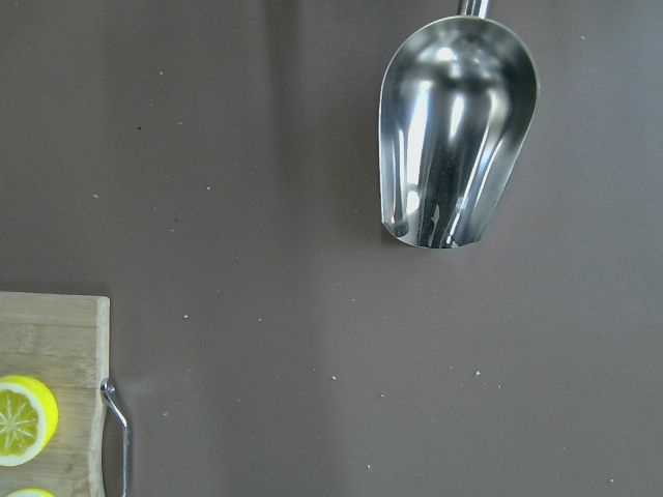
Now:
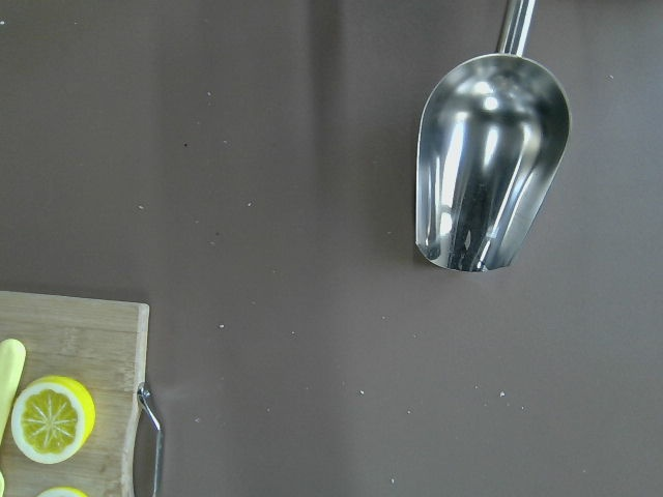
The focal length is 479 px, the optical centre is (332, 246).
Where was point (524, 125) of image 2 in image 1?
[491, 92]
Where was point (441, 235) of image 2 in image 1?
[409, 212]
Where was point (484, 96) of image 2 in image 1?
[448, 63]
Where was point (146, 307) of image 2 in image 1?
[105, 299]
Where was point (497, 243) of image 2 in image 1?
[467, 217]
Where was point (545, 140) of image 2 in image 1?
[513, 106]
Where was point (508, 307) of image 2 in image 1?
[481, 283]
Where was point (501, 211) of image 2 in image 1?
[470, 183]
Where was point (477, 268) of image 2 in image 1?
[446, 244]
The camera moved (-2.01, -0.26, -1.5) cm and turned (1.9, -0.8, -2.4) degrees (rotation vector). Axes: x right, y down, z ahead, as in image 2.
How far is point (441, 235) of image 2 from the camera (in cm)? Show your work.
Same point in image 1: (409, 212)
Lens distortion: small
Without the rotation = (409, 212) rotated by (-1.9, 0.8, 2.4) degrees = (417, 231)
Disparity in x = 417 - 441 = -24 px
Pixels from centre = 417 - 332 = 85 px
Depth = (focal length * move right - pixels from centre * move ahead) / disparity = (479 * (-2.01) - 85 * (-1.5)) / (-24) = (-962.79 - (-127.5)) / (-24) = -835.29 / (-24) = 34.8 cm
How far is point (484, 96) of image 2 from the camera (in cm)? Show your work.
Same point in image 1: (448, 63)
Lens distortion: small
Without the rotation = (448, 63) rotated by (-1.9, 0.8, 2.4) degrees = (461, 85)
Disparity in x = 461 - 484 = -23 px
Pixels from centre = 461 - 332 = 129 px
Depth = (focal length * move right - pixels from centre * move ahead) / disparity = (479 * (-2.01) - 129 * (-1.5)) / (-23) = (-962.79 - (-193.5)) / (-23) = -769.29 / (-23) = 33.4 cm
